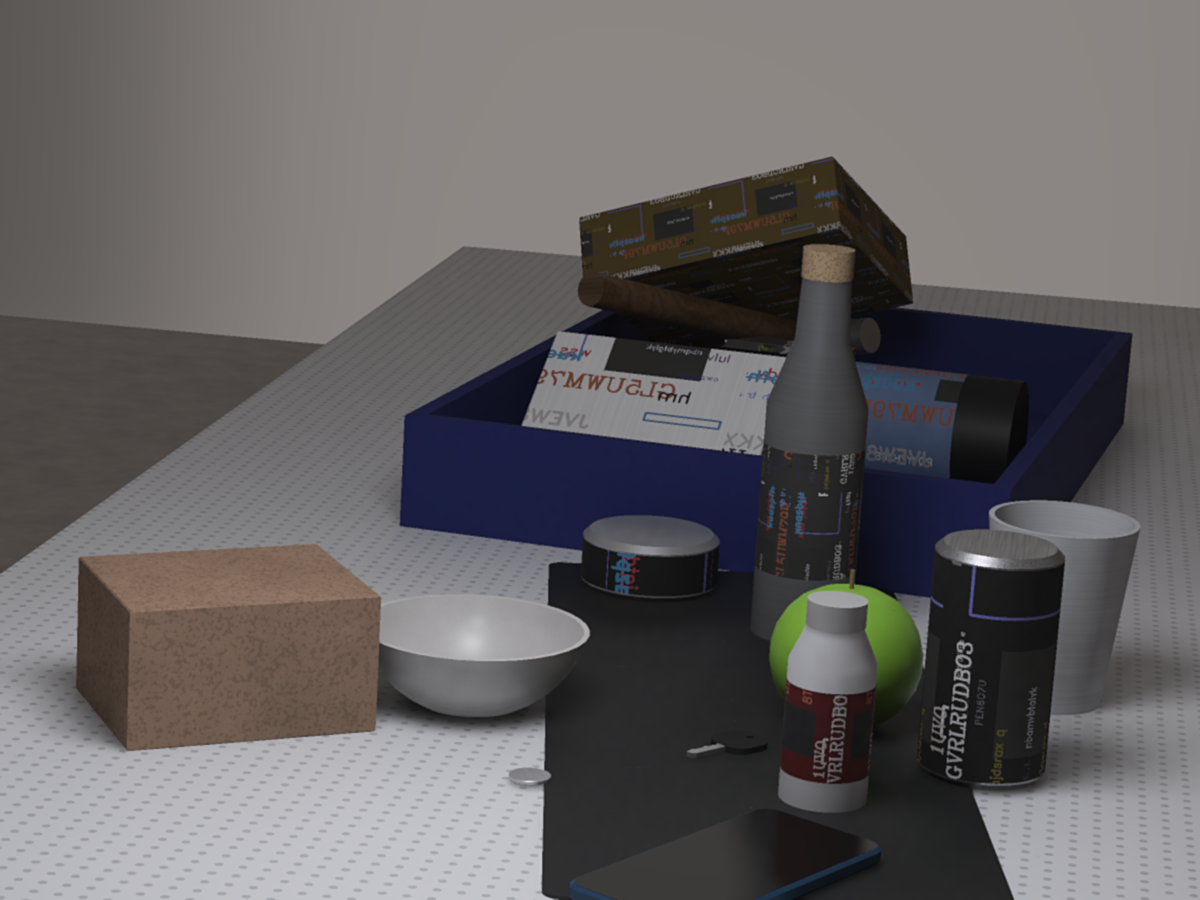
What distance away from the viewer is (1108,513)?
5.555 feet

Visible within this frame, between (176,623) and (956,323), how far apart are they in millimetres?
1081

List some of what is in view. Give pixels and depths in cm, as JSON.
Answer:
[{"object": "box", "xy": [750, 244], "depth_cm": 217.8}, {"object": "bottle", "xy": [812, 448], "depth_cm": 173.3}]

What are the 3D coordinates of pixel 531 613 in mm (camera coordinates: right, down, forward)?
(-38, 91, 1661)

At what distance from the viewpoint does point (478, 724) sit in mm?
1589

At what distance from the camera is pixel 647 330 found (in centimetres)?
231.5

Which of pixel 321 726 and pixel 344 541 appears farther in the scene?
pixel 344 541

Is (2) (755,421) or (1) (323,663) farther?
(2) (755,421)

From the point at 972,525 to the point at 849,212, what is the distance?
387 mm

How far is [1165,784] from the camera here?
1558mm

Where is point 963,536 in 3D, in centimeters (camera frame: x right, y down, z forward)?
(18.6, 4.4, 153.9)

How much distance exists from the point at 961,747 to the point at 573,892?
269 millimetres

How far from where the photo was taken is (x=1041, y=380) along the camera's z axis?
2.434 meters

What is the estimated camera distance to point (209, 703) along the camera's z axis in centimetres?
152.6

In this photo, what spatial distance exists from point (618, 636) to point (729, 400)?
29.0 centimetres

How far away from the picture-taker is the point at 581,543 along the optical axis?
194.6 centimetres

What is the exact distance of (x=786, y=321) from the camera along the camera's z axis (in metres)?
2.285

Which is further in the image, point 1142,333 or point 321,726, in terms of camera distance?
point 1142,333
